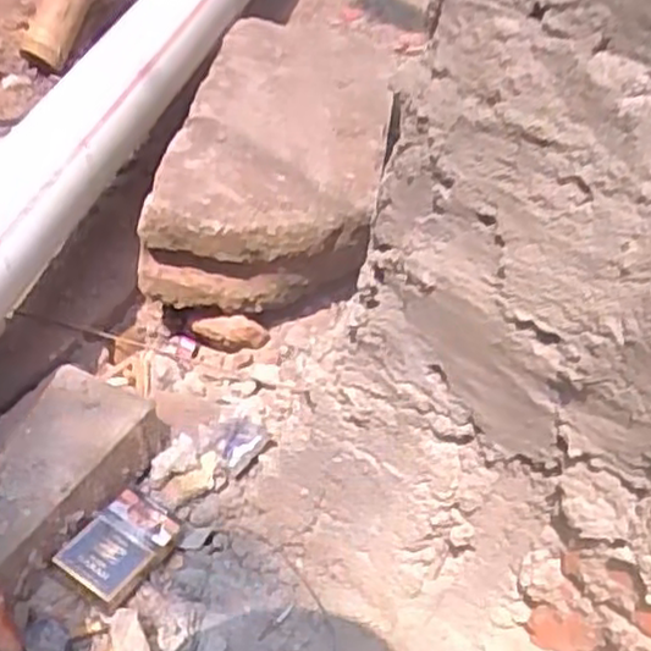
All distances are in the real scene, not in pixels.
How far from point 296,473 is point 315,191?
0.934 ft

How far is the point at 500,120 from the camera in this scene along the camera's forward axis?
1.224ft

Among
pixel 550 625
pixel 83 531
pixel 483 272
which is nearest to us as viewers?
pixel 483 272

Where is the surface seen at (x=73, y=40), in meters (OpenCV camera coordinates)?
(-0.312, -0.346, 1.085)

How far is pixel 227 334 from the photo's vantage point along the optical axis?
79.2 cm

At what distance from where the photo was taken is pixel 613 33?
0.348 m

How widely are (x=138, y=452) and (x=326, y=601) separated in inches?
7.41

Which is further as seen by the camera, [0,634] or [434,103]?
[0,634]

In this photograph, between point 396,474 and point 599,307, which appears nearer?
point 599,307

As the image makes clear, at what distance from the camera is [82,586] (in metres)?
0.604

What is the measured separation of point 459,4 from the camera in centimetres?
38.3

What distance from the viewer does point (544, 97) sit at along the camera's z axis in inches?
14.25

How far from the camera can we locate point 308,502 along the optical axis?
0.601 metres

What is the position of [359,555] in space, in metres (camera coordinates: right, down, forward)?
(0.024, 0.160, 0.594)

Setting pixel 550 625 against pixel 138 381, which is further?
pixel 138 381

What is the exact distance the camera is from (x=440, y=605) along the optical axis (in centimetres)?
59.1

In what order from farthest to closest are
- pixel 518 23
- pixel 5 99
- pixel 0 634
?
pixel 5 99
pixel 0 634
pixel 518 23

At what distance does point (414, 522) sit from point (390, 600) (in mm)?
92

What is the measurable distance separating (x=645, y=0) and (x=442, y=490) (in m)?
0.279

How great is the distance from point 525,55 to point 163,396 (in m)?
0.480

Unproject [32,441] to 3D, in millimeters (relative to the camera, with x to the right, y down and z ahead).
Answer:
(-230, 90, 651)

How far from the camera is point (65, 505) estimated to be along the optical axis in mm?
613

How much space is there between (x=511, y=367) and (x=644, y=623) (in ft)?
0.554
